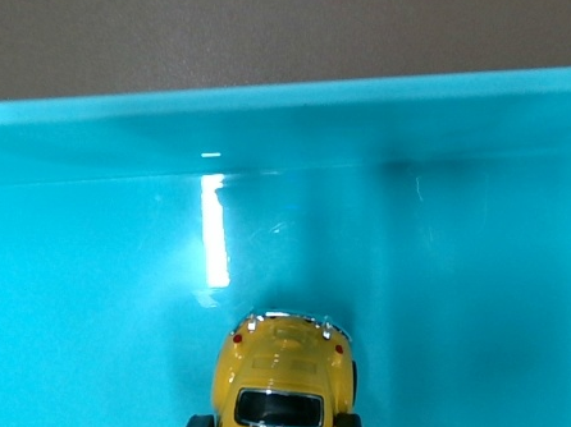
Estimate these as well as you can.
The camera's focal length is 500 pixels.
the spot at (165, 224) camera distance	183 millimetres
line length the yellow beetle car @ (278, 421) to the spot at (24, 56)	149 millimetres
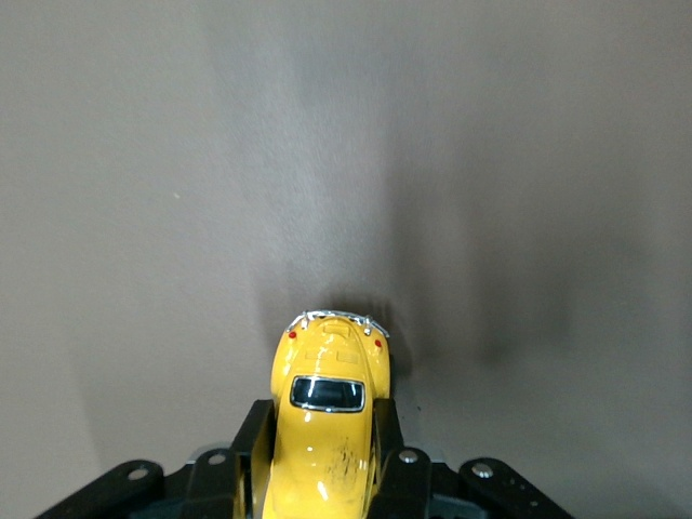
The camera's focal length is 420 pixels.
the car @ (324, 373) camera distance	146 millimetres
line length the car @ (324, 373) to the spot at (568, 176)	121 millimetres
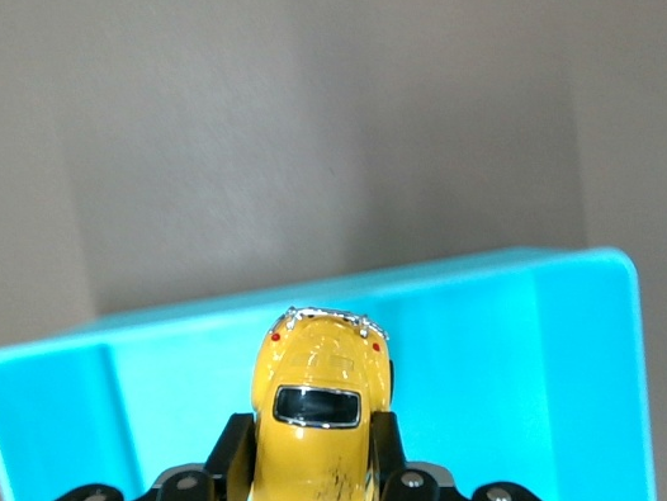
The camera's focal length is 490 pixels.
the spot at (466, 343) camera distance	327 millimetres
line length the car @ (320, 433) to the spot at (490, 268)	139 millimetres
